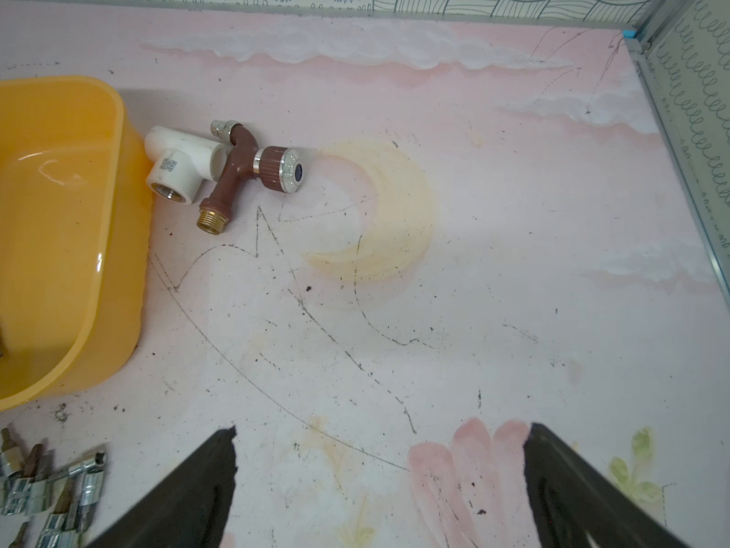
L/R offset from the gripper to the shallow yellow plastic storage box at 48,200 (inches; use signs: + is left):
+12
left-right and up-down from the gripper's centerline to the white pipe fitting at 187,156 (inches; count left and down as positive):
(+7, -2)
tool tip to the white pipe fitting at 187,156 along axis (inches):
9
